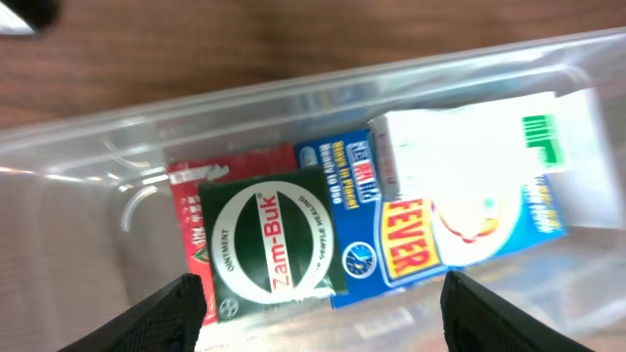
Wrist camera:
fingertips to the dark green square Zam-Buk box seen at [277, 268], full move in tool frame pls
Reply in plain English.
Go 0.7 inches left, 1.2 inches down and 1.7 inches forward.
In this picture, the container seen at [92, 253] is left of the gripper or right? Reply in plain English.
Left, judging by the image.
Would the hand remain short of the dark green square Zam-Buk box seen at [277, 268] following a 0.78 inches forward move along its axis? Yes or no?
yes
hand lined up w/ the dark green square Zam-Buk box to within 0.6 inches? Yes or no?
no
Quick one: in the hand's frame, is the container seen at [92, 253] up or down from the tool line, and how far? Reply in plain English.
In the gripper frame, the vertical correction needed to align with the container seen at [92, 253] is 2.0 inches down.
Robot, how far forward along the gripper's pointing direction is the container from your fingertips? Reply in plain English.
Estimated 3.0 inches.
